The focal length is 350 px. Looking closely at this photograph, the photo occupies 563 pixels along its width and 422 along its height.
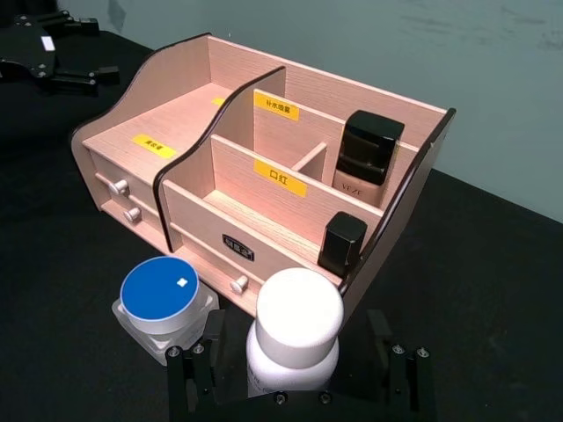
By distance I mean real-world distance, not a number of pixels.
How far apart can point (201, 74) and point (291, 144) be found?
15.9 cm

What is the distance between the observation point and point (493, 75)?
36.9cm

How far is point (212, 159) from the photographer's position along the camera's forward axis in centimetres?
31.0

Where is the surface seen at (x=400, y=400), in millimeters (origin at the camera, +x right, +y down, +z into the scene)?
(41, 64, 117)

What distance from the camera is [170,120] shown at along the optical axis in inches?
13.77

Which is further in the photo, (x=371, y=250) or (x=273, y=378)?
(x=371, y=250)

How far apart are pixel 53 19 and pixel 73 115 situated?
6.70 inches

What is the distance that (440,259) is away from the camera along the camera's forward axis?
341 millimetres

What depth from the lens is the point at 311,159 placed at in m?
0.29

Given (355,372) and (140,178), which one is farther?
(140,178)

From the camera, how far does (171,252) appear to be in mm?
325

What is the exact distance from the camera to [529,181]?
403mm

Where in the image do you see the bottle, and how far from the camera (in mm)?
[297, 309], 137 mm

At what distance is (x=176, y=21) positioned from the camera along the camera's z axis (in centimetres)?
63.1

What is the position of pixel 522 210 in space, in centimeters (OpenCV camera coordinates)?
(28.2, -0.1, 40.0)

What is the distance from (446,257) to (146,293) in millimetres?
280

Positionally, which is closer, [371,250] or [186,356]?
[186,356]

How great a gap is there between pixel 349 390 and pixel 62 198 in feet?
1.15
